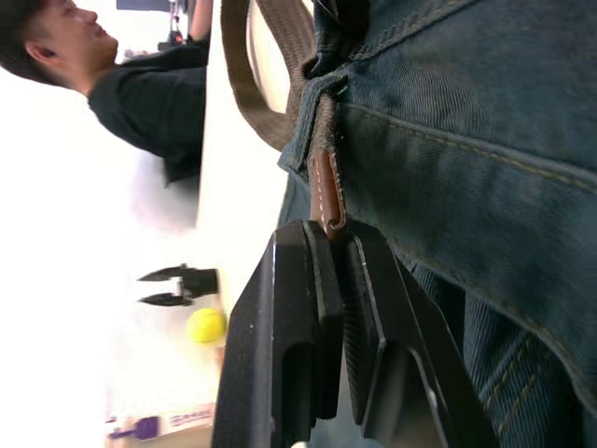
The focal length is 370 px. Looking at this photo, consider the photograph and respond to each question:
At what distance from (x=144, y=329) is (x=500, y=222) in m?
0.735

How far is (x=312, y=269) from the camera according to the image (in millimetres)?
70

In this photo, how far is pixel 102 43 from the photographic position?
890 millimetres

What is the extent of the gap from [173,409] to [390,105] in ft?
1.860

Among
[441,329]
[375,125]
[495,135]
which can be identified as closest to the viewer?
[441,329]

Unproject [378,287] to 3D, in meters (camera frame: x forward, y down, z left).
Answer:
(0.066, 0.012, -0.015)

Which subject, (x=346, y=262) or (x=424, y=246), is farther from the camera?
(x=424, y=246)

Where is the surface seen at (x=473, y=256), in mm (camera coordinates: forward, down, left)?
(91, 9, -44)

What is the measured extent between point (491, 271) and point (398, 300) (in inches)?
1.47

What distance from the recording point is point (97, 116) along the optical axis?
0.888 m

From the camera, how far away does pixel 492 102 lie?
90 mm

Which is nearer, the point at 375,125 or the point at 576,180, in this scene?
the point at 576,180

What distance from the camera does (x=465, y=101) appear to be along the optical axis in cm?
9.5

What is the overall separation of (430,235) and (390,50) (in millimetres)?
65

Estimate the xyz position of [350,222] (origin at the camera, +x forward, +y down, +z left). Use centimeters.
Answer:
(8.1, 0.0, -1.2)

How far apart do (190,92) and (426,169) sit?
0.858m

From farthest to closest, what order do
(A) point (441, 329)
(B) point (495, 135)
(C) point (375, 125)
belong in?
(C) point (375, 125) > (B) point (495, 135) > (A) point (441, 329)

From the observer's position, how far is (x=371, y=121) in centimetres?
11.7

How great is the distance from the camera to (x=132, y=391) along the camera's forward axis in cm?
61.6

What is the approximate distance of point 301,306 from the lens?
62 mm

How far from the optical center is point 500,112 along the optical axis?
8.8cm
